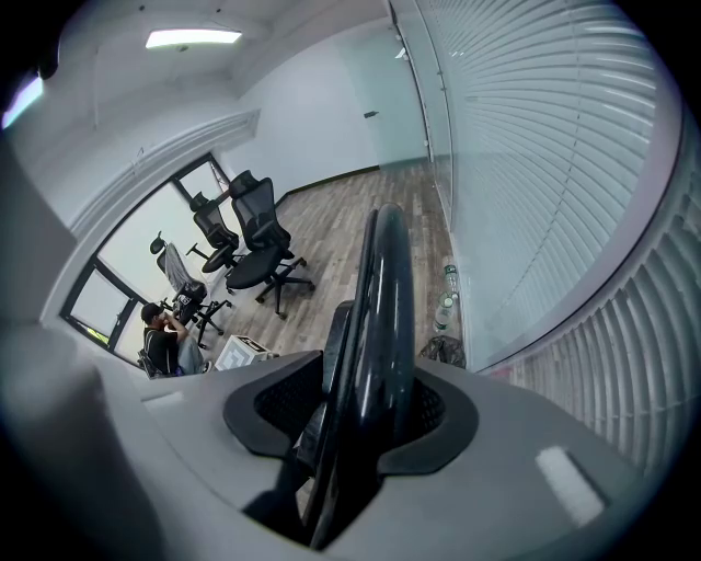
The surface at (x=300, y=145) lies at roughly 2.60 meters from the camera.
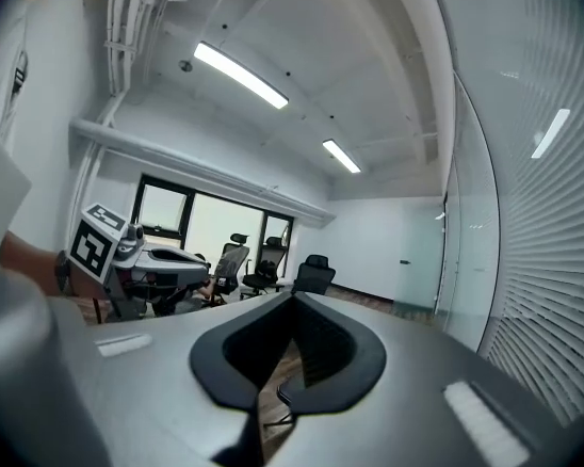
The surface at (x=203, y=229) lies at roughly 2.63 meters from the camera.
